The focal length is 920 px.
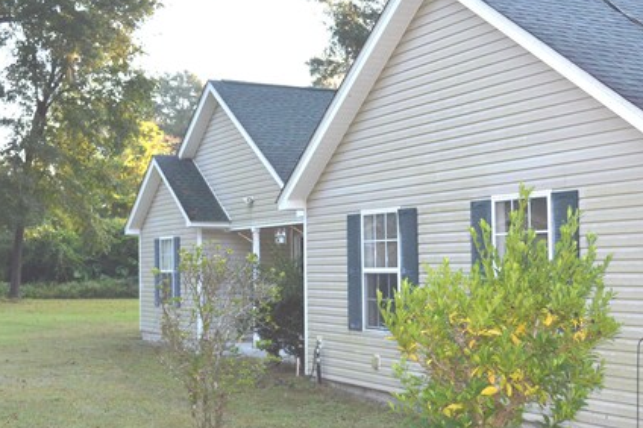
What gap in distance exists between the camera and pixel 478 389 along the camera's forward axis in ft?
15.6

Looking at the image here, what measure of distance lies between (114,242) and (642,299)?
3582 centimetres

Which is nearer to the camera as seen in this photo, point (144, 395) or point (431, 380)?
point (431, 380)

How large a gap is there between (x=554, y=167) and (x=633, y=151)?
0.98 m

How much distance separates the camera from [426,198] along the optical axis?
10703mm

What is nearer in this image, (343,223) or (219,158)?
(343,223)

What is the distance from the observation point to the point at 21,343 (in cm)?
1924

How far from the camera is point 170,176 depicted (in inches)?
747

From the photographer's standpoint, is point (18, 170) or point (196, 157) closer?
point (196, 157)

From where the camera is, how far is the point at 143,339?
66.5ft

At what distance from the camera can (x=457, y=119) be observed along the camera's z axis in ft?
33.6

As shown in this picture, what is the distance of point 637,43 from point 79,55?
1107 inches

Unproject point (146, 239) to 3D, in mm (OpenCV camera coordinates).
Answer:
(-3979, 568, 20787)

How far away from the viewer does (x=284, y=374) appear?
14.2 meters

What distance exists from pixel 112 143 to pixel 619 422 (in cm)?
3123

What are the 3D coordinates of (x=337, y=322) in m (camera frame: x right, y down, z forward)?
(0.22, 1.48, 12.53)

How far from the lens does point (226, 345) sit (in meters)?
8.21

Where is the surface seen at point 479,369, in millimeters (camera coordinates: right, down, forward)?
(810, 795, 4714)

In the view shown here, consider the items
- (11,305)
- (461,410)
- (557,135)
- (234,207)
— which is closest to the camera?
(461,410)

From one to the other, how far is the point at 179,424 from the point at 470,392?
561 cm

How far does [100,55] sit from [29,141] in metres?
4.27

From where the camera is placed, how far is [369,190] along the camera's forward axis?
38.8ft

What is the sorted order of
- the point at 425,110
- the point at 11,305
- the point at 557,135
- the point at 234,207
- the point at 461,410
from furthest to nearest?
the point at 11,305 → the point at 234,207 → the point at 425,110 → the point at 557,135 → the point at 461,410
